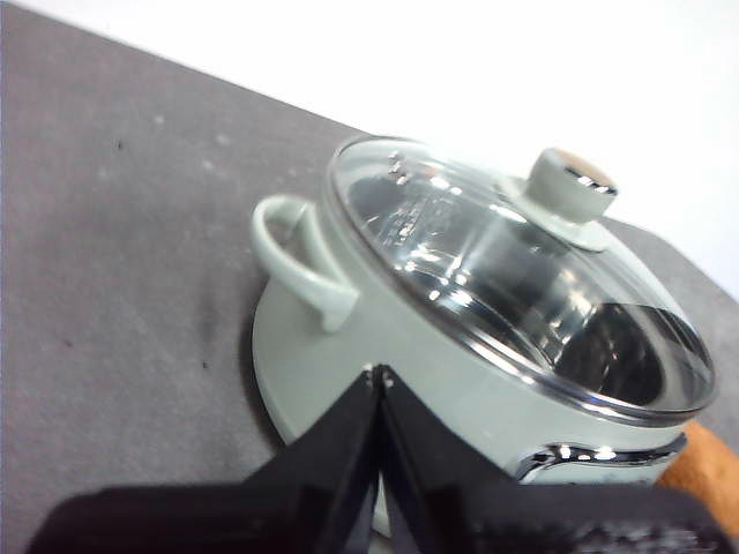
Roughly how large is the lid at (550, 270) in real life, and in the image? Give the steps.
Physical span: about 23.6 cm
Opposite edges: (359, 140), (714, 382)
Span in pixels = sqrt((714 - 359)^2 + (382 - 140)^2) = 430 px
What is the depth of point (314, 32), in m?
0.713
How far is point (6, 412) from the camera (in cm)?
24.6
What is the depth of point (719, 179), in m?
1.028
